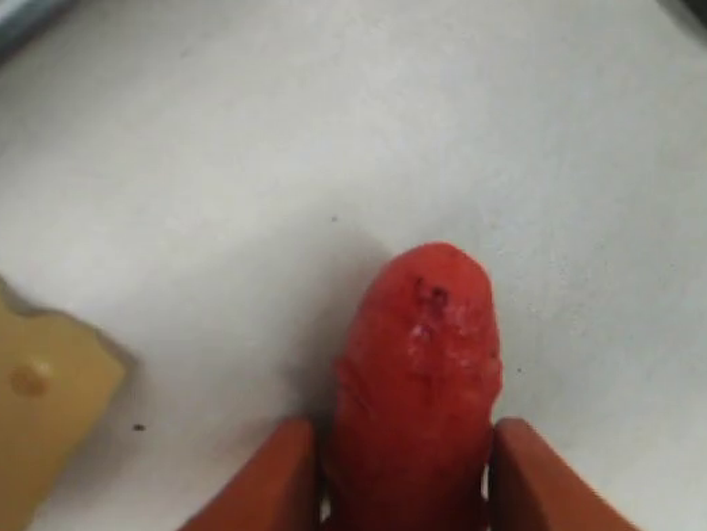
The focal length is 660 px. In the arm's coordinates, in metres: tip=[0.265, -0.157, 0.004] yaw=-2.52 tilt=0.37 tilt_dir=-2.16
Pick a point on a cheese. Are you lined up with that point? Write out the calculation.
Cheese: at (18, 393)
Where the gripper would land: (403, 472)
Error right in the picture ≈ -0.058 m
Error up in the picture ≈ 0.023 m
Picture right, in the arm's axes = (cos(yaw), sin(yaw)) = (cos(-2.52), sin(-2.52)) = (-0.813, -0.582)
Picture up, in the arm's axes = (-sin(yaw), cos(yaw)) = (0.582, -0.813)
Move = error right × picture right + error up × picture up = -0.058 × (-0.813, -0.582) + 0.023 × (0.582, -0.813) = (0.061, 0.015) m
Goal = tip + move = (0.265, -0.157) + (0.061, 0.015) = (0.326, -0.142) m
Distance to move = √(0.061² + 0.015²) = 0.063 m
Lined up (within 0.02 m)? 0.063 ≥ 0.02, so no
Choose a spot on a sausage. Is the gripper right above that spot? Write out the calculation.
Sausage: at (417, 340)
Where the gripper would land: (403, 472)
Error right in the picture ≈ -0.004 m
Error up in the picture ≈ 0.030 m
Picture right, in the arm's axes = (cos(yaw), sin(yaw)) = (cos(-2.52), sin(-2.52)) = (-0.813, -0.582)
Picture up, in the arm's axes = (-sin(yaw), cos(yaw)) = (0.582, -0.813)
Move = error right × picture right + error up × picture up = -0.004 × (-0.813, -0.582) + 0.030 × (0.582, -0.813) = (0.021, -0.022) m
Goal = tip + move = (0.265, -0.157) + (0.021, -0.022) = (0.286, -0.179) m
Distance to move = √(0.021² + (-0.022)²) = 0.030 m
Lined up (within 0.02 m)? 0.030 ≥ 0.02, so no
